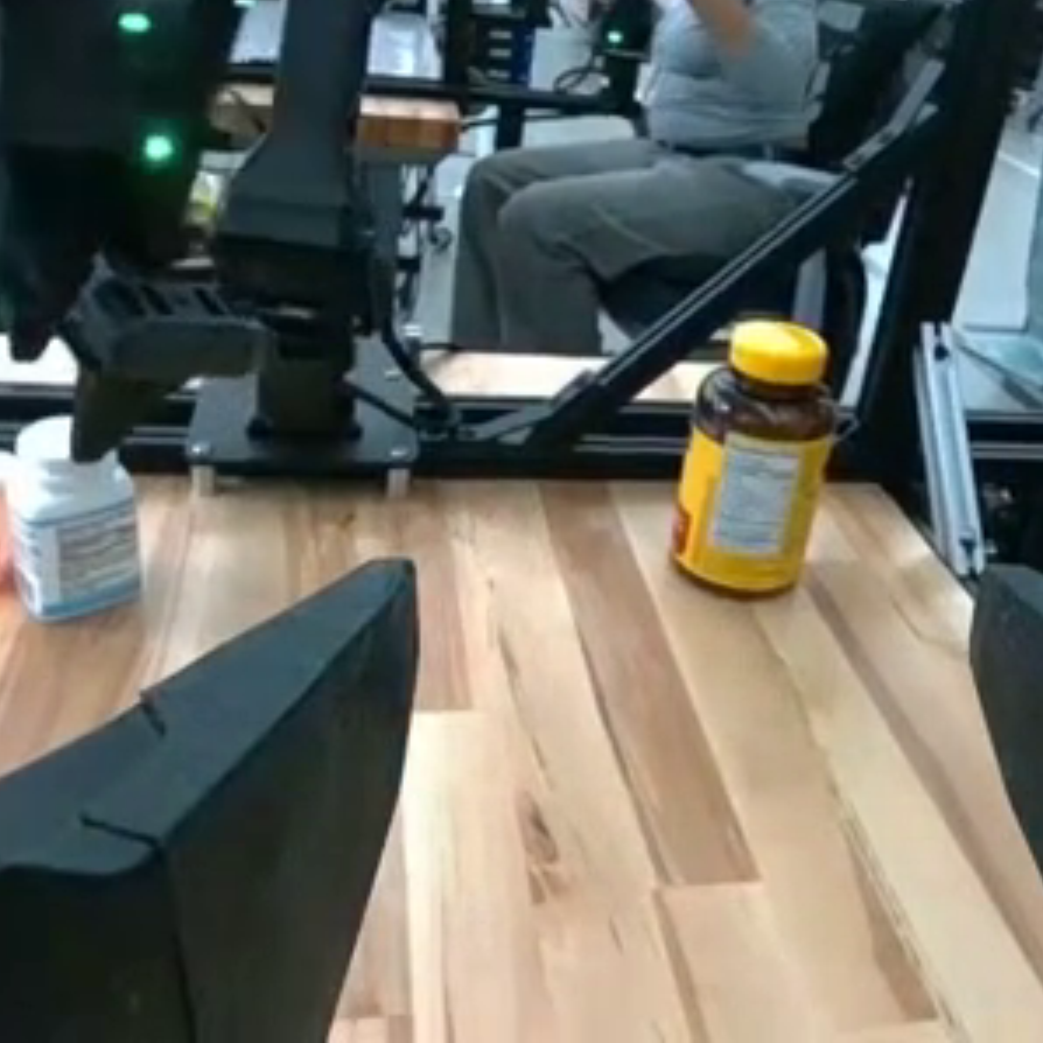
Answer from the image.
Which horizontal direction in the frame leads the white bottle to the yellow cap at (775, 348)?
Right
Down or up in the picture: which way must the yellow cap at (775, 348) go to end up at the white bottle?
Down
